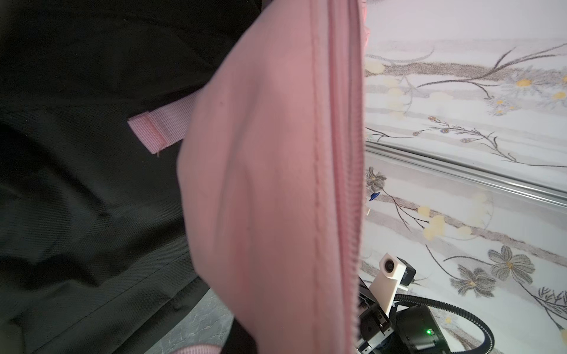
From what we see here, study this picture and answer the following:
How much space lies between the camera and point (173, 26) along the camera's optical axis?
0.154 meters

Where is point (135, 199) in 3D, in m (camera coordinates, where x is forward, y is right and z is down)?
(0.158, -0.121, 0.018)

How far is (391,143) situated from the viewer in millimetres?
750

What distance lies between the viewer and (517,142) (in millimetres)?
488

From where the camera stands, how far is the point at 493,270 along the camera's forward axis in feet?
1.893

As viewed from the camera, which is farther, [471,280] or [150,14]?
[471,280]

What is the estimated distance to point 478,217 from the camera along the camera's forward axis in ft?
2.049

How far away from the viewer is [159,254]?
0.191 meters

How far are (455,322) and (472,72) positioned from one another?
64.1 centimetres

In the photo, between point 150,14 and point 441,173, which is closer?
point 150,14

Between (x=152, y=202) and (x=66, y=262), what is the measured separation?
0.191 ft

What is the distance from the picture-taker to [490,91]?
1.332 ft

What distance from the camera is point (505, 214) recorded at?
600 mm

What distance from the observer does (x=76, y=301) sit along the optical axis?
0.144 m

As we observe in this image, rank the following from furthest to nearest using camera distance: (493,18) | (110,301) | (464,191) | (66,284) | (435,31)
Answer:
(464,191) → (435,31) → (493,18) → (110,301) → (66,284)

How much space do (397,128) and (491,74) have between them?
276 mm

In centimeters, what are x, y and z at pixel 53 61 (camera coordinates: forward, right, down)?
(11.0, -13.0, -5.9)

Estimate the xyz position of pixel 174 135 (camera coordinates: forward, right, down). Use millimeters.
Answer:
(165, -94, -31)

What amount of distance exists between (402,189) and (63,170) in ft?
2.743

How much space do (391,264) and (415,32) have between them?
390mm

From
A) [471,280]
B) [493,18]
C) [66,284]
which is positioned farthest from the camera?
[471,280]

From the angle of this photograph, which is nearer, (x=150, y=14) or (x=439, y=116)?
(x=150, y=14)
